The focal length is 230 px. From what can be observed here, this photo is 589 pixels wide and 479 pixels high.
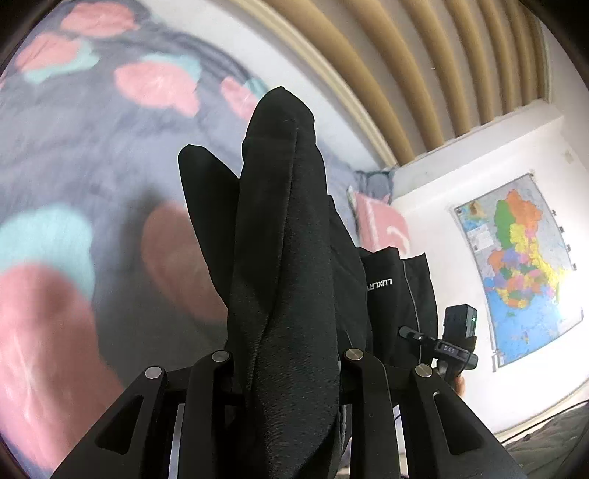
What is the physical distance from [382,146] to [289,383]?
1.17 metres

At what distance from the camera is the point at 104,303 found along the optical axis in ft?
0.62

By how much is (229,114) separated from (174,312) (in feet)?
1.76

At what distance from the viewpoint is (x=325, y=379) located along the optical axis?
68 millimetres

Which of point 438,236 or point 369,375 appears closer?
point 369,375

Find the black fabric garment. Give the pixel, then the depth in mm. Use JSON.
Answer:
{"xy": [284, 257], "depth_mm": 89}

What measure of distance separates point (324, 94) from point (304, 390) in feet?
3.25

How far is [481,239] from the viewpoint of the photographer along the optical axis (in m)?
0.89

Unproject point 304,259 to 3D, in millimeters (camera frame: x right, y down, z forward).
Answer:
(5, 4, 89)

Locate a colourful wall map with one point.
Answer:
(515, 265)

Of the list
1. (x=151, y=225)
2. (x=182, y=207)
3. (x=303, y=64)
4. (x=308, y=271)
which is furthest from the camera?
(x=303, y=64)

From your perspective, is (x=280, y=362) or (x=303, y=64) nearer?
(x=280, y=362)

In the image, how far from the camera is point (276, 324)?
3.06 inches

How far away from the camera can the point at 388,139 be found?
951mm

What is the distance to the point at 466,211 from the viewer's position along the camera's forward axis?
0.97 m

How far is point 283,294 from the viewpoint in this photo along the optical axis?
0.270ft

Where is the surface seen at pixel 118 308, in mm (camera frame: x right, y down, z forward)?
(-199, 68, 201)

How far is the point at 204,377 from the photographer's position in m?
0.07

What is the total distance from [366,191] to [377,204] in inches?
6.17
